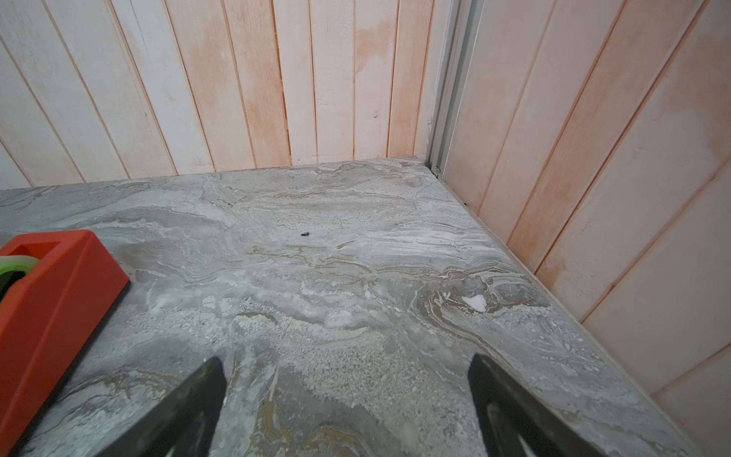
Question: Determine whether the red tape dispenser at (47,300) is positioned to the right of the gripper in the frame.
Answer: No.

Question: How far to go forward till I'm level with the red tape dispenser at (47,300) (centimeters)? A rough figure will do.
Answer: The fingertips would draw even with the red tape dispenser at (47,300) after a forward move of 8 cm.

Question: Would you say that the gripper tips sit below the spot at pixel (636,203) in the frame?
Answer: Yes.

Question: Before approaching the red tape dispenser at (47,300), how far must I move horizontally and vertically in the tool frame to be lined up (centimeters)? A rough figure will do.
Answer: To center the red tape dispenser at (47,300) on the tool axis, the gripper moves 22 cm left and 4 cm down.

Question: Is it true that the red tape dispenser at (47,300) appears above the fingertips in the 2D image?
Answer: Yes.

